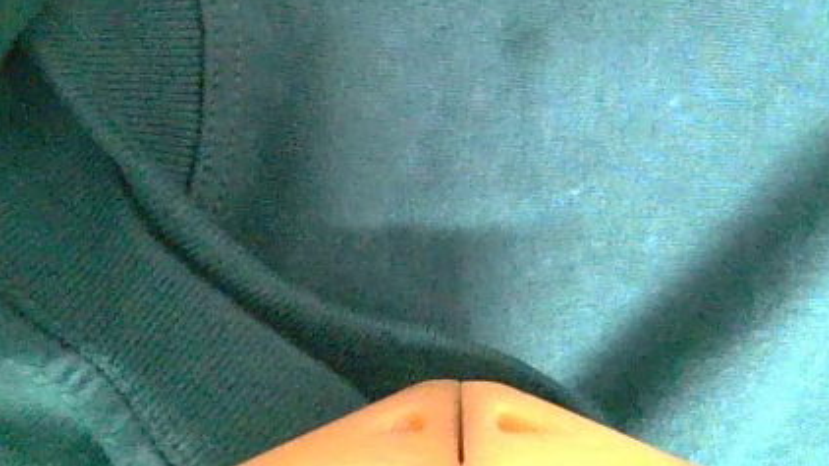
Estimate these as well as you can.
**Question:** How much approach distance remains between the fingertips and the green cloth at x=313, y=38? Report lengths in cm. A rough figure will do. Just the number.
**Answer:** 3

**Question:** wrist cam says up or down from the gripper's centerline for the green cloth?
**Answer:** up

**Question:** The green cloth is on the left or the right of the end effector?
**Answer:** left

